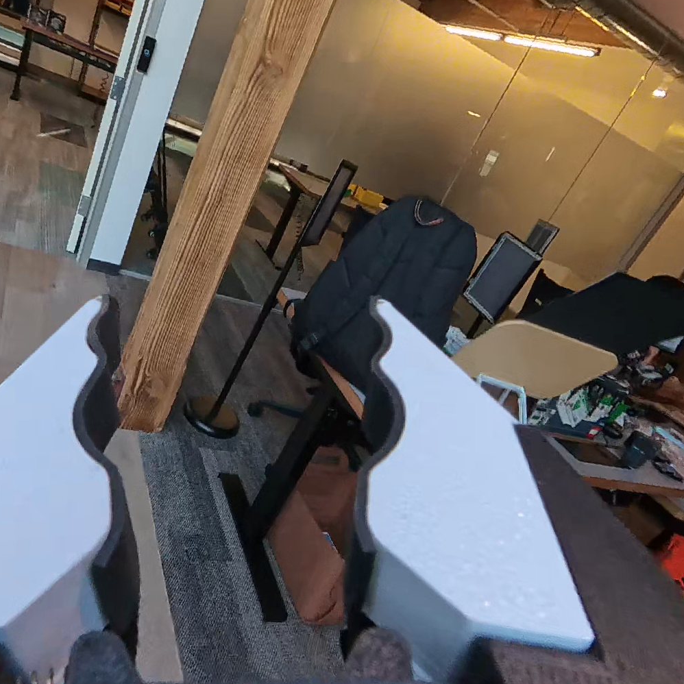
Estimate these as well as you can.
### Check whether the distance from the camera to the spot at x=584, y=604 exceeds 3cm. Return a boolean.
True

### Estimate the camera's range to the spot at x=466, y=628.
Roughly 6.6cm

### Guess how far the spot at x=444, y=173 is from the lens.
Roughly 357.7cm

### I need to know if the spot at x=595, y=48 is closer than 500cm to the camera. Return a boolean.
True

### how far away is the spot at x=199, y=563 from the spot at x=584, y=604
Roughly 169.1cm

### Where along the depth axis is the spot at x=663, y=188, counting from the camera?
Roughly 448.5cm

